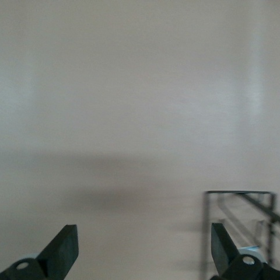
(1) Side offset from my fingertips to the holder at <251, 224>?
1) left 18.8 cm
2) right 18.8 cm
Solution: 2)
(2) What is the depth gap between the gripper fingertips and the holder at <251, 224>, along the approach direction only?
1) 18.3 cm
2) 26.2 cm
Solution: 2)
